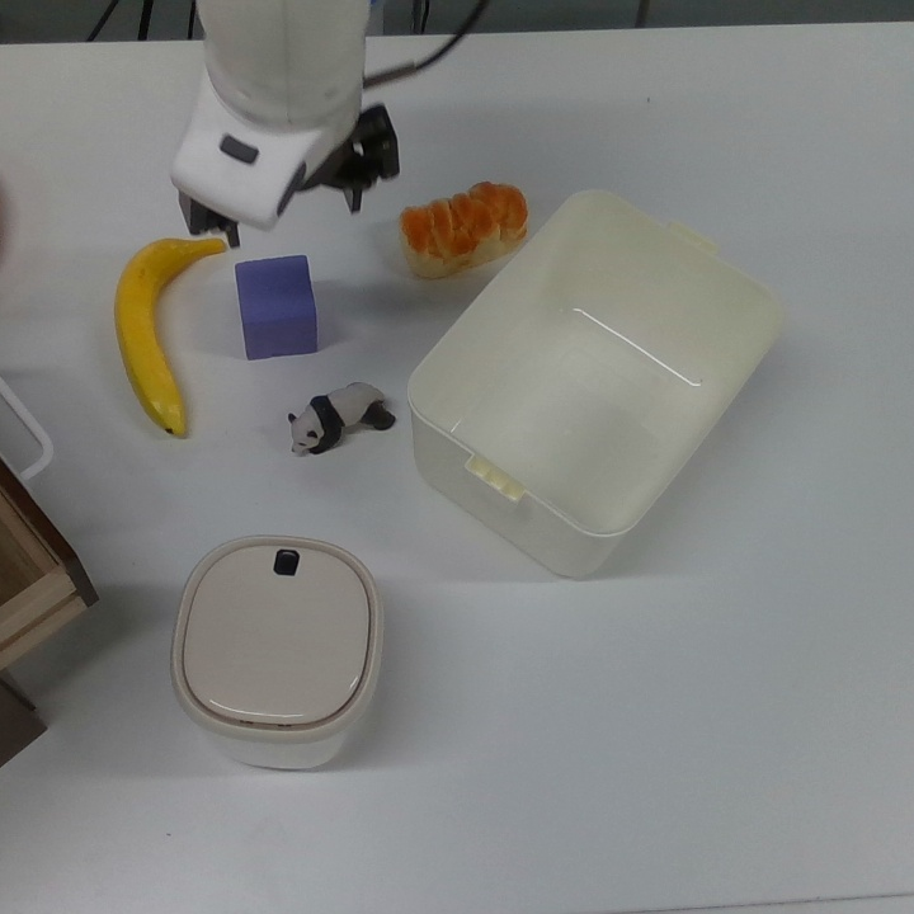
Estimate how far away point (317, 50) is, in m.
0.55
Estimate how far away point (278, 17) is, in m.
0.52
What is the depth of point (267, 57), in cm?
55.1
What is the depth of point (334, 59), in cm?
56.7
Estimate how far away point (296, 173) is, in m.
0.63
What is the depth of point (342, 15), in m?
0.54
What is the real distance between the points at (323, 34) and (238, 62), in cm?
5.0
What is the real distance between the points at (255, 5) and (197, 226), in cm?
26.3
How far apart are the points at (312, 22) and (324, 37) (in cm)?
1.5
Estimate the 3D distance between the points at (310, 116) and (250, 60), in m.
0.06
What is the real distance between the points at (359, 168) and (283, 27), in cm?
26.5
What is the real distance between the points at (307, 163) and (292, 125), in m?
0.03
